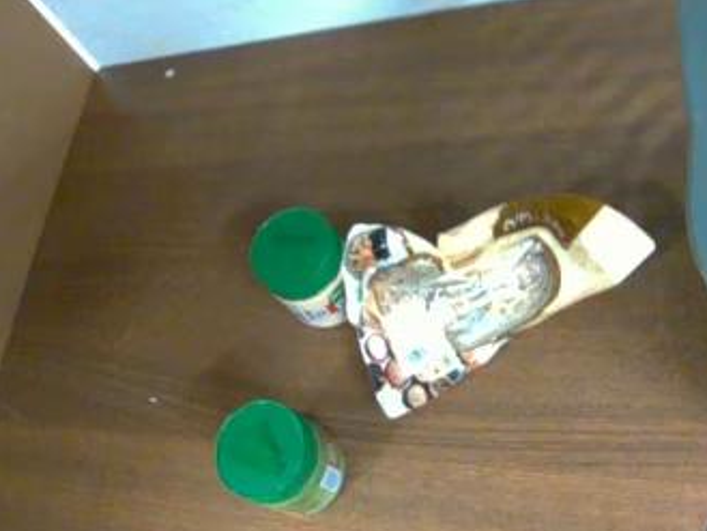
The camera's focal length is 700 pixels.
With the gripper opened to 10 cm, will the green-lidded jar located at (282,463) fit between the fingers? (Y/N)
Y

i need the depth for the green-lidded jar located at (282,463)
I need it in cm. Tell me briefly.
Along the camera's viewing axis, the green-lidded jar located at (282,463) is 45.2 cm out.

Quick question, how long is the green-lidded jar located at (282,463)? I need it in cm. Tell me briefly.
Along its longest axis, the green-lidded jar located at (282,463) measures 9.4 cm.

